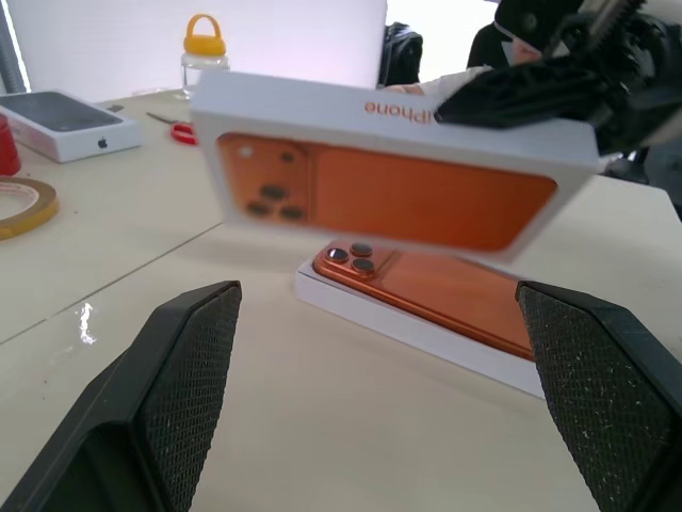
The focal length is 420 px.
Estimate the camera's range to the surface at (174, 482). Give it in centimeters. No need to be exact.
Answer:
7
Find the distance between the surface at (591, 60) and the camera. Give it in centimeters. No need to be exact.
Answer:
18
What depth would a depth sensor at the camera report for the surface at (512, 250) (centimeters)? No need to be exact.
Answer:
23
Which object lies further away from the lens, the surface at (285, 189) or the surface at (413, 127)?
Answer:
surface at (285, 189)
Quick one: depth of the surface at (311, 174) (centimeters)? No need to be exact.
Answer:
20
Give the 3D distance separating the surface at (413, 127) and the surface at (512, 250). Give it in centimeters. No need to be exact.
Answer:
10
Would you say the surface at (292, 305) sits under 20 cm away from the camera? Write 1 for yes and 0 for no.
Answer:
0
